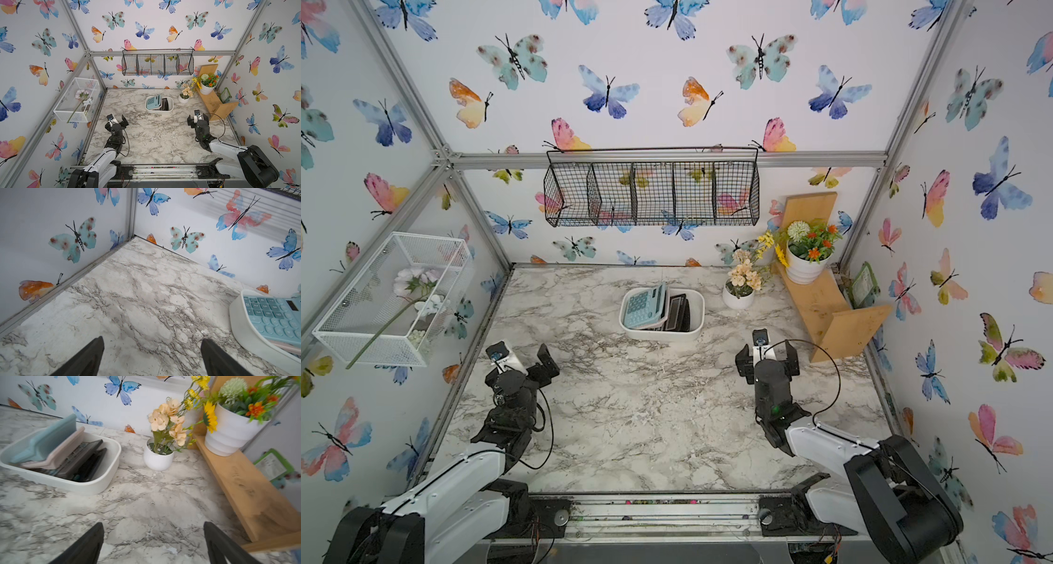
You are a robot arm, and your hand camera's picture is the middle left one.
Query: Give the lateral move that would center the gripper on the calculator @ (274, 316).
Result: 283mm to the right, roughly.
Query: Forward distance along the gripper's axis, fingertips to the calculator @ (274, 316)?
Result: It's 122mm.
